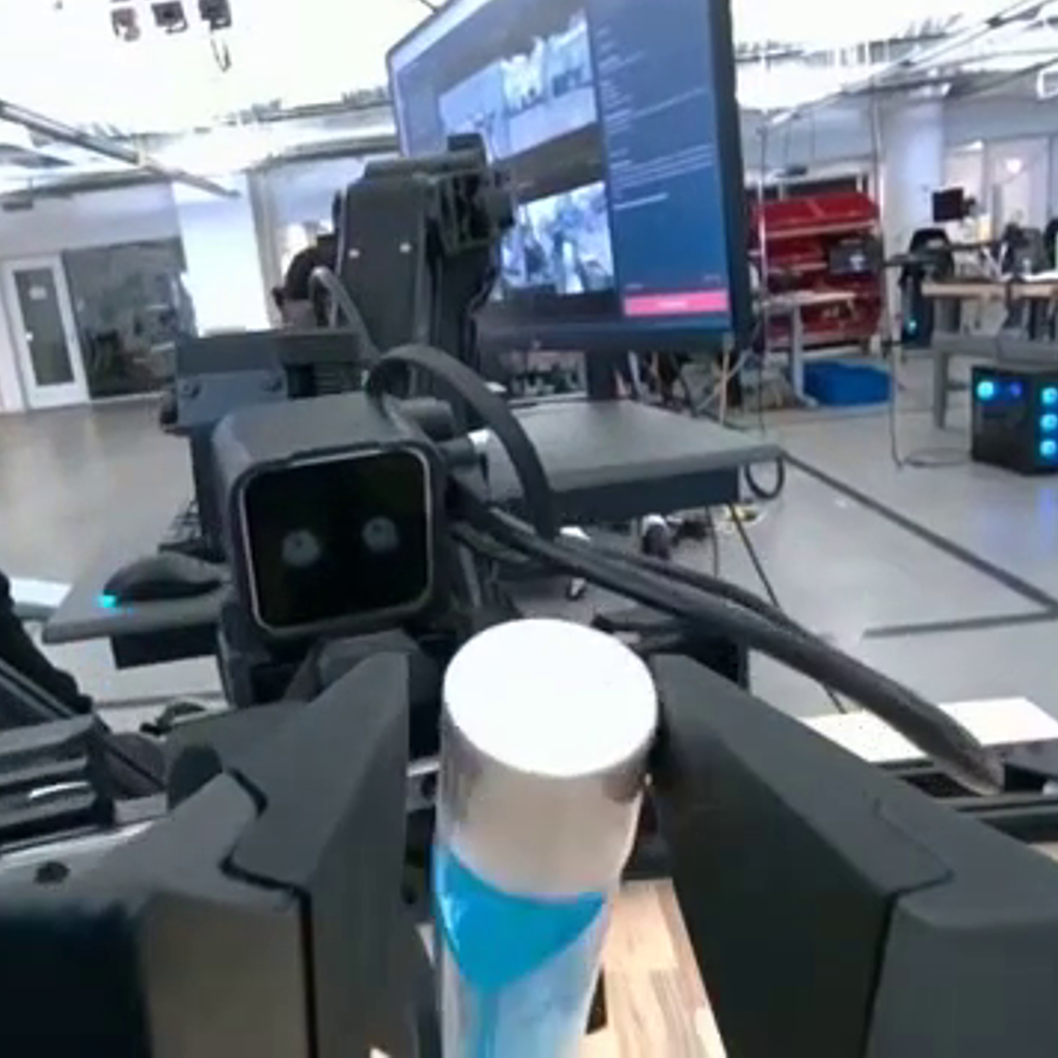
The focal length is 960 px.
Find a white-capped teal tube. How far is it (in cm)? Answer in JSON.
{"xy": [549, 703], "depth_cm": 9.5}
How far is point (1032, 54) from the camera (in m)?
4.98
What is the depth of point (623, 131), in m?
0.88
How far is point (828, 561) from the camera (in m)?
3.56
